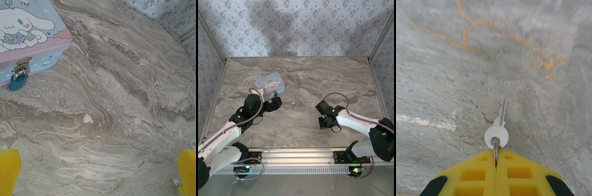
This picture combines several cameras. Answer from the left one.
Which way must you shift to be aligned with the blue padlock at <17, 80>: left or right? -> left
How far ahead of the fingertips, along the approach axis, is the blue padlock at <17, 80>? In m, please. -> about 0.142 m
